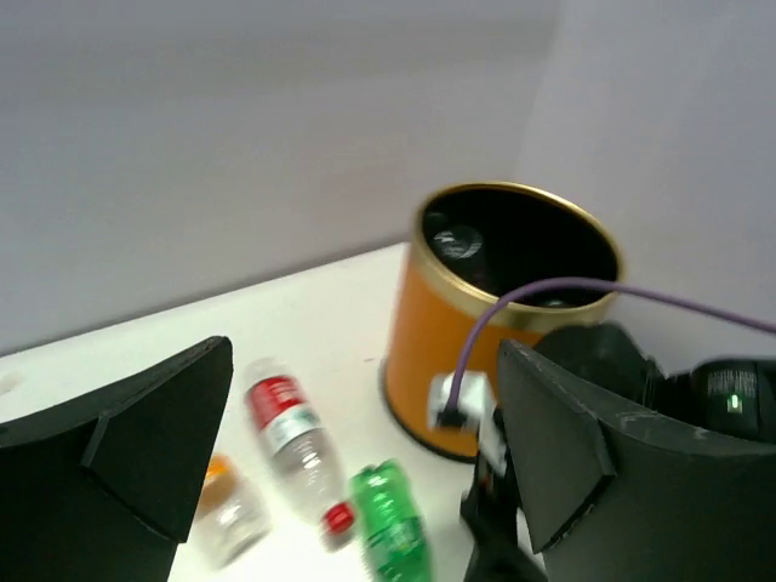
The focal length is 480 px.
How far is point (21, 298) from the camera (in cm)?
60.0
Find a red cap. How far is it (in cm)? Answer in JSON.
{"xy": [337, 520], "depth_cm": 48.4}
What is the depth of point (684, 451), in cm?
6.0
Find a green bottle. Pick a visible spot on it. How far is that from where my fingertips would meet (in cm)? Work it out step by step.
Where the fingertips would meet: at (361, 349), depth ≈ 14.9 cm
Green bottle: at (389, 521), depth ≈ 47.7 cm
Forward = object depth - fingertip depth = 47.7 - 14.9 = 32.8 cm
Right of the fingertips ≈ 1.6 cm
Down from the fingertips ≈ 21.1 cm
Straight-line distance = √(forward² + right² + down²) = √(32.8² + 1.6² + 21.1²) = 39.0 cm
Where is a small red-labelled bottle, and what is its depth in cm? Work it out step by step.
Pixel: (286, 421)
Edge pixels: (274, 460), (326, 435)
Size in the image = √((326 - 274)² + (460 - 435)²) = 58 px
Physical size ≈ 6.5 cm
Distance from the camera = focal length · physical size / size in the image = 480 · 6.5 / 58 = 53.8 cm
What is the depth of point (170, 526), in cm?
10.7
